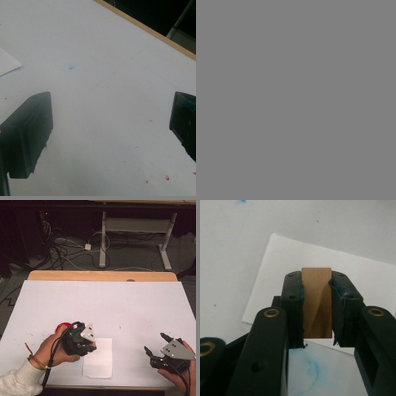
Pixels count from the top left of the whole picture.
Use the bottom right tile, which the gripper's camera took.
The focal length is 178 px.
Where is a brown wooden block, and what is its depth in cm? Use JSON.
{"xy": [317, 301], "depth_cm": 9.9}
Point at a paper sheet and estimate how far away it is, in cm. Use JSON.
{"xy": [296, 261], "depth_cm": 19.8}
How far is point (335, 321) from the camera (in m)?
0.094
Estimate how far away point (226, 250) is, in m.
0.208
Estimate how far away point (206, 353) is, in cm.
5.8
